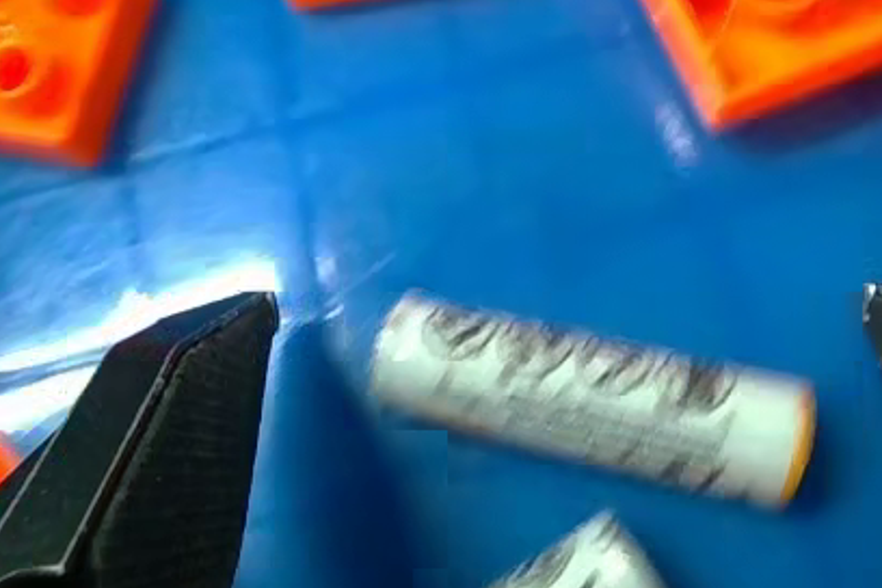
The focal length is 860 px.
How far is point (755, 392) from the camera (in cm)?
9.6
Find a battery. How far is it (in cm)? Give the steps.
Position in the image: (651, 413)
Edges: (374, 351), (810, 449)
Span in the image = sqrt((810 - 374)^2 + (449 - 351)^2) = 447 px
Actual span ≈ 5.0 cm
Distance = focal length * actual span / span in the image = 860 * 5.0 / 447 = 9.6 cm
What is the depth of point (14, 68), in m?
0.12
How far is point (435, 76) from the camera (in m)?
0.12
